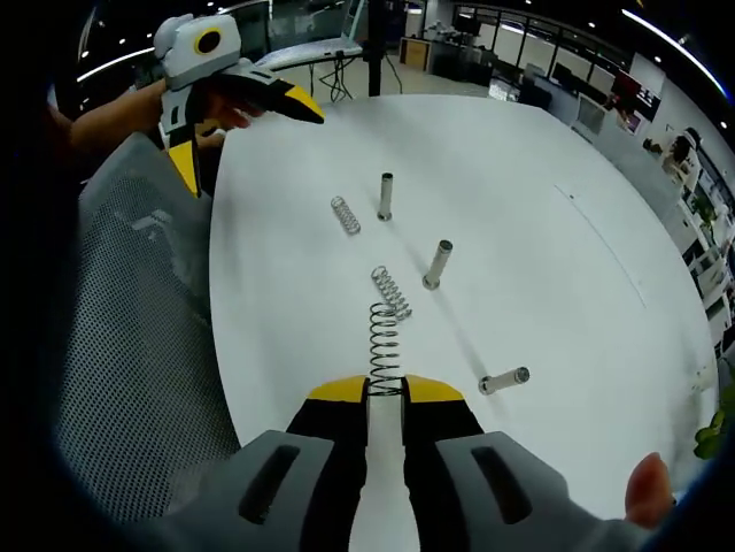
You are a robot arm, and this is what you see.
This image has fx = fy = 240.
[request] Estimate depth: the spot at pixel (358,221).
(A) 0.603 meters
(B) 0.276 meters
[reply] B
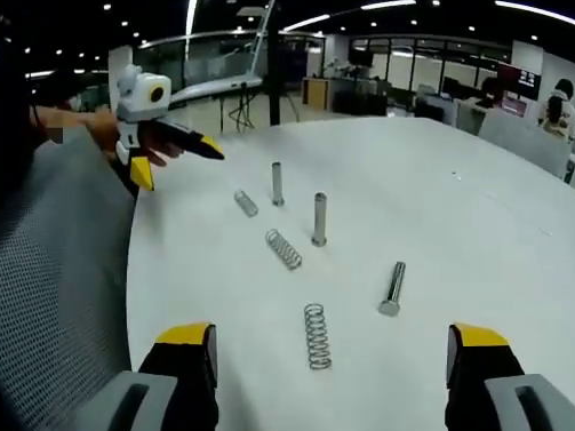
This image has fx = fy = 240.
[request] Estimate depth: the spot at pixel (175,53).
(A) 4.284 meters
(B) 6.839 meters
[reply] A
